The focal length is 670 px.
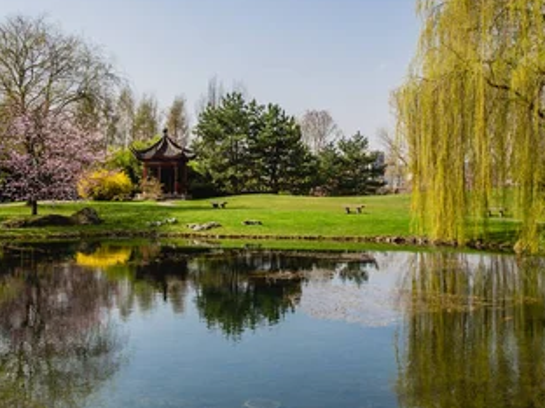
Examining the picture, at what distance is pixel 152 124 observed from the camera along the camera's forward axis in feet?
179

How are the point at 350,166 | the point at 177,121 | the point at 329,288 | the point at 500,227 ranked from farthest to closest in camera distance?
1. the point at 177,121
2. the point at 350,166
3. the point at 500,227
4. the point at 329,288

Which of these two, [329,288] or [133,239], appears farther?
[133,239]

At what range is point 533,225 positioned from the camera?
13832 mm

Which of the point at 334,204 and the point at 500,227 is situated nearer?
the point at 500,227

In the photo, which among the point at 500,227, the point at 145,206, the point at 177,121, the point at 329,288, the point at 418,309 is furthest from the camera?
the point at 177,121

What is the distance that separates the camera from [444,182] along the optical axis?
14.3 m

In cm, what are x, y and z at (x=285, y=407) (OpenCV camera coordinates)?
(12, 200, 685)

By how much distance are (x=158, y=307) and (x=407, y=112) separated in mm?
6988

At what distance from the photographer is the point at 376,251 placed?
65.2ft

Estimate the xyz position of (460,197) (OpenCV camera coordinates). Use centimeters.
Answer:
(388, -15, 1433)

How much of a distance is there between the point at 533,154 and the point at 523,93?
1290mm

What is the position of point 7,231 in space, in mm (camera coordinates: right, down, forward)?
(-9016, 923, 22521)

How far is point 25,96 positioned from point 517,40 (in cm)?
2344

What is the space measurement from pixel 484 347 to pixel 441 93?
6372 millimetres

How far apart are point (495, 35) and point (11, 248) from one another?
14324 mm

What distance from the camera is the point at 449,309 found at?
11.6 metres

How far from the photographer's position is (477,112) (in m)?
13.4

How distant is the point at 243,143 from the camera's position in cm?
3842

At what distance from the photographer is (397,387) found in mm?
7473

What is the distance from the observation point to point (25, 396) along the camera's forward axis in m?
6.82

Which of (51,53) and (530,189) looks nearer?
(530,189)

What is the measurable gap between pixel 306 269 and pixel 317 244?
5163 millimetres
